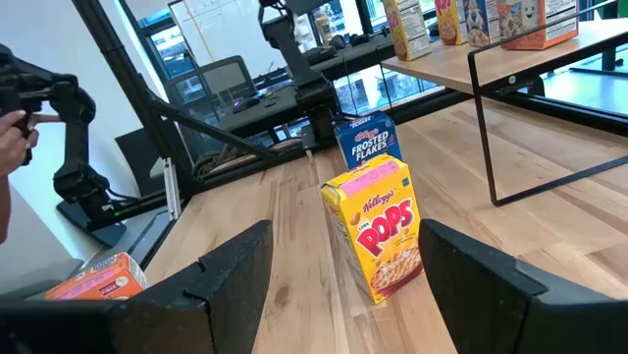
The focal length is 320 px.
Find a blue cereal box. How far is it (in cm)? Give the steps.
Position in the image: (365, 136)
Edges: (341, 147), (395, 133)
Span in the image = √((395 − 341)² + (147 − 133)²) = 56 px
Real span ≈ 7.4 cm
Distance from the camera = focal length × real span ÷ span in the image = 320 × 7.4 ÷ 56 = 42.3 cm
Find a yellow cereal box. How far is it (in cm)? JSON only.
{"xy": [369, 200], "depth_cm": 27.2}
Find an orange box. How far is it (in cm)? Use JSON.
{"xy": [112, 280], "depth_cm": 27.8}
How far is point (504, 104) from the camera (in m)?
0.635
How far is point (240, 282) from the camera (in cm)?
7.5
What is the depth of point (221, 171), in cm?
82.6
